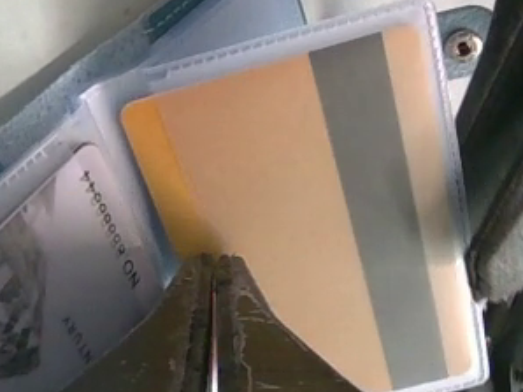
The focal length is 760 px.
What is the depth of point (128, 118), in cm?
12.9
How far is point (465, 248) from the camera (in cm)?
14.2
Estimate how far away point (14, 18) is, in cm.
12.4
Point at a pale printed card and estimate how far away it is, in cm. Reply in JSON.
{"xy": [0, 294], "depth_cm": 11.0}
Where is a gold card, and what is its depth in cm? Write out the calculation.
Location: (297, 204)
Edge pixels: (184, 258), (458, 189)
Span in the image = √((458 - 184)² + (258 - 189)²) = 283 px
Actual span ≈ 5.1 cm
Depth = focal length × actual span / span in the image = 760 × 5.1 / 283 = 13.7 cm
